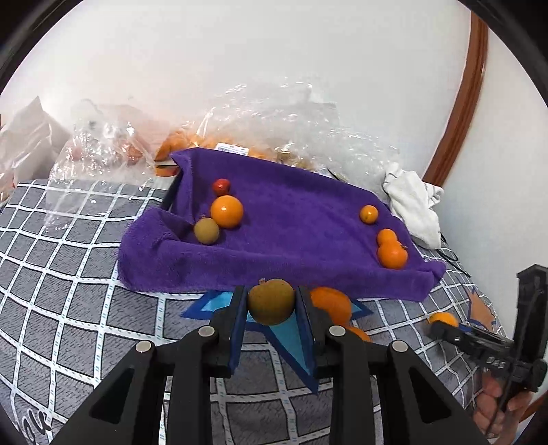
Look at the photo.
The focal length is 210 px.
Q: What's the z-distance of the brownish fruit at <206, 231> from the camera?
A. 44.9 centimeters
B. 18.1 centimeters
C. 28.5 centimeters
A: B
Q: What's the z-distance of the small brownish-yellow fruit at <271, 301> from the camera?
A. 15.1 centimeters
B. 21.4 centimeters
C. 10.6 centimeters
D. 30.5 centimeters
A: C
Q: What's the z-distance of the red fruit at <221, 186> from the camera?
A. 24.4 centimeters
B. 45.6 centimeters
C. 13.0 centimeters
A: A
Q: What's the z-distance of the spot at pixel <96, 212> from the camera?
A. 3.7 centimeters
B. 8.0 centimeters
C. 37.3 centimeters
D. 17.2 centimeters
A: D
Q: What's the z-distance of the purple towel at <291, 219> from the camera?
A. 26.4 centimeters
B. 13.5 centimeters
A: A
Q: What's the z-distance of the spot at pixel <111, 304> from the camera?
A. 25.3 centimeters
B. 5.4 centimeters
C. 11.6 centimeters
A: C
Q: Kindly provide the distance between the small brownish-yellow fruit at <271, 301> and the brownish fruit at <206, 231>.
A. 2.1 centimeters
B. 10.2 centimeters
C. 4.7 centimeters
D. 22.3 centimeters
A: B
